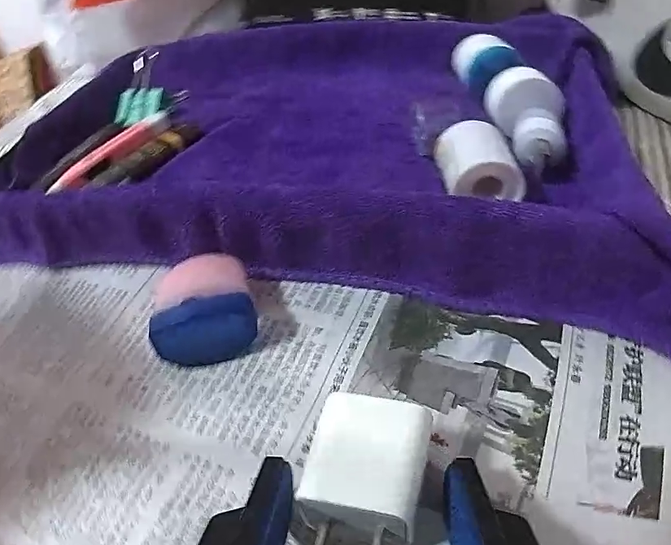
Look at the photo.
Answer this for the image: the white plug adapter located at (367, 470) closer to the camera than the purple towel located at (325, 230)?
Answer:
yes
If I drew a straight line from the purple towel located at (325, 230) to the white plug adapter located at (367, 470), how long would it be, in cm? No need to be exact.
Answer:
8 centimetres
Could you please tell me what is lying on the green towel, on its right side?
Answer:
The towel is purple; white bottle-like items and a roll.
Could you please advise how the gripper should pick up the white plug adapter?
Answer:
Grip it gently by the opposite sides of its white body, keeping clear of the metal prongs.
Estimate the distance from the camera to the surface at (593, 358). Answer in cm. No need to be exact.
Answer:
14 centimetres
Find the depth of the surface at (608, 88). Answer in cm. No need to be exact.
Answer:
26 centimetres
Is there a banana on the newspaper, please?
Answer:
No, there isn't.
